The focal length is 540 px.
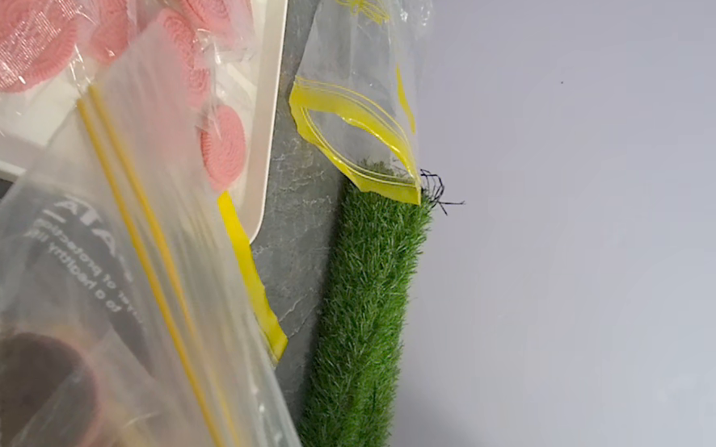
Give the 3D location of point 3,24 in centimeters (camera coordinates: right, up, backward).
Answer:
(-12.4, 6.5, -18.1)

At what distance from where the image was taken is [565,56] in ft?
2.390

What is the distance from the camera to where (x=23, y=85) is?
19.4 centimetres

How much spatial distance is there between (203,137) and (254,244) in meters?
0.102

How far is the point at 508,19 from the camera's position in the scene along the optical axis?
754 mm

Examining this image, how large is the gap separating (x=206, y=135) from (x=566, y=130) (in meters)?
0.525

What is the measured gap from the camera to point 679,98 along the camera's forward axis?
68.9 centimetres

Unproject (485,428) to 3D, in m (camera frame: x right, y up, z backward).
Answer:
(0.153, -0.240, -0.686)

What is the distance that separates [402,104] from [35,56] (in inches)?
13.30

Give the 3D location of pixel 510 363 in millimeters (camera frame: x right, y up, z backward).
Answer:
(180, -163, -690)

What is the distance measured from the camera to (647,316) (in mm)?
662

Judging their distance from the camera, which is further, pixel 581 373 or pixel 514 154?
pixel 514 154

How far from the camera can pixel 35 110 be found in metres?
0.207

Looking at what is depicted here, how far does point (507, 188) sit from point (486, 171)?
3.3 centimetres

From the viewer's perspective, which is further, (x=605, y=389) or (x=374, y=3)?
(x=605, y=389)

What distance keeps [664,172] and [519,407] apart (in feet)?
0.973

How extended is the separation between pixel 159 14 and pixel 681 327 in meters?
0.626

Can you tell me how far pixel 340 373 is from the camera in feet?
1.562

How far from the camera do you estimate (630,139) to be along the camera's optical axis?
69.5 centimetres

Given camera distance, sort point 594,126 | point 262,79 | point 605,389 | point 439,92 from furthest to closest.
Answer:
1. point 439,92
2. point 594,126
3. point 605,389
4. point 262,79

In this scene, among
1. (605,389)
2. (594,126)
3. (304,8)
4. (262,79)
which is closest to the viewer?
(262,79)

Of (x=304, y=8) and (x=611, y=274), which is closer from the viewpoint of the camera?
(x=304, y=8)

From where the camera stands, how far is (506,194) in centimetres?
72.2
